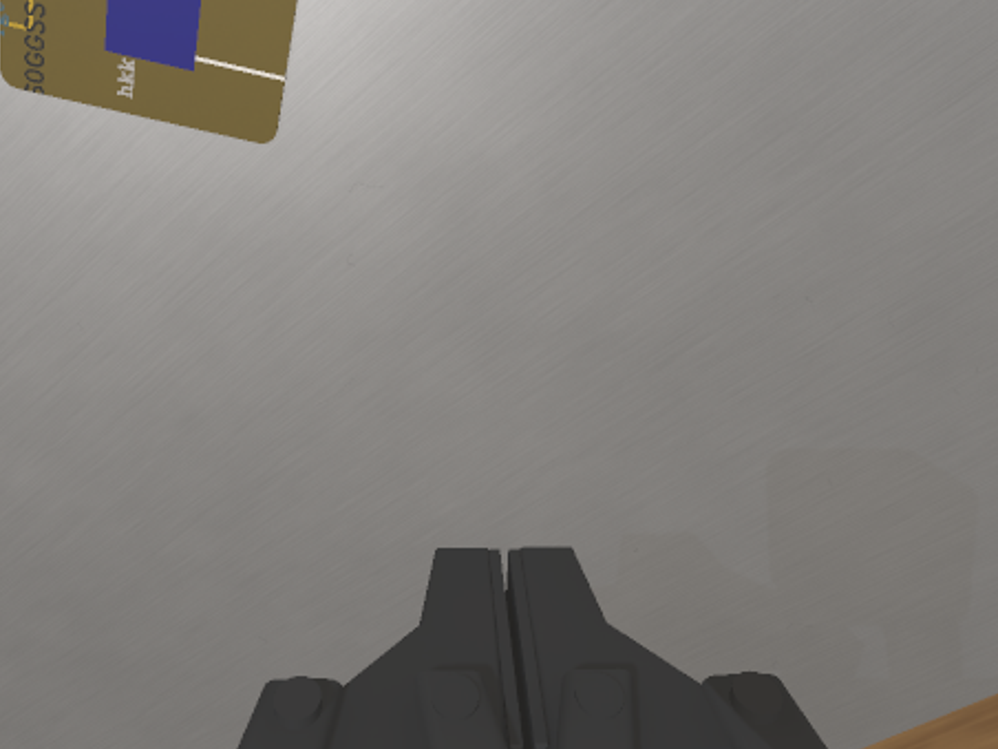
### my fingertips and the spot at (915, 378): how far apart?
13.3 cm

### how should u move the fingers to reach the spot at (394, 157) (side, height, depth)
Left by 1.5 cm / up by 2.8 cm / forward by 8.4 cm

### What's the approach-axis offset to the spot at (385, 412) from the fingertips?
8.6 cm

### How far apart sideways are the gripper tips and the spot at (385, 412), and in what direction?
Left by 1.8 cm

